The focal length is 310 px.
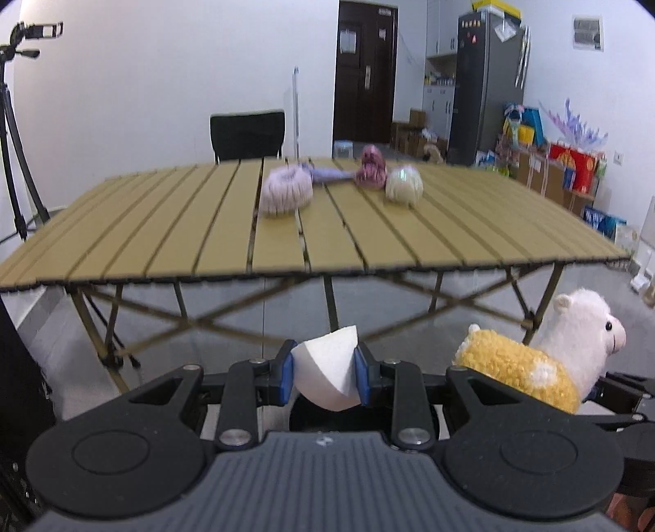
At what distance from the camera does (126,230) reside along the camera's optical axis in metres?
0.380

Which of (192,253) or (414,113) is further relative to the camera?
(414,113)

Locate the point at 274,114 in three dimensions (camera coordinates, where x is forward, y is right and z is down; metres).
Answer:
(1.311, -0.251, -0.763)

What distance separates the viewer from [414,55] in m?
3.422

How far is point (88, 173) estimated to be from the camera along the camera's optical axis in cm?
162.7

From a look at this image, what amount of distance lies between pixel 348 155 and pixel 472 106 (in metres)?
1.563

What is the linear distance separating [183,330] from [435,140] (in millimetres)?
3793

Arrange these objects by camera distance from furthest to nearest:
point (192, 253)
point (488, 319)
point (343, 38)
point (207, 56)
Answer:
point (343, 38) > point (207, 56) > point (488, 319) > point (192, 253)

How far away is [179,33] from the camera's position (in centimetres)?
129.0

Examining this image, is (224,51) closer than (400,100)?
Yes

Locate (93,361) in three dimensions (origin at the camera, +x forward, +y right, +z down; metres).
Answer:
(0.740, -0.748, 0.280)

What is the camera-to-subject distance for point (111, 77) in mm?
1319

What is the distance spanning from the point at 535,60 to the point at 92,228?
3448mm

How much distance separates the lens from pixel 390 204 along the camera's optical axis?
0.472m

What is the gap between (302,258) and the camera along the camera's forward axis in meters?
0.320

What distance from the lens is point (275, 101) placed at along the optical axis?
5.449 ft

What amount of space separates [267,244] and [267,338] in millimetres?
147

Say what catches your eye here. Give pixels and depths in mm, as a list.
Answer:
- alpaca (545,352): 150 mm
- slatted table (205,229): 377 mm
- fridge (485,82): 2130 mm
- white foam wedge (328,375): 121 mm
- maroon cloth (371,166): 528 mm
- black chair (247,135): 1322 mm
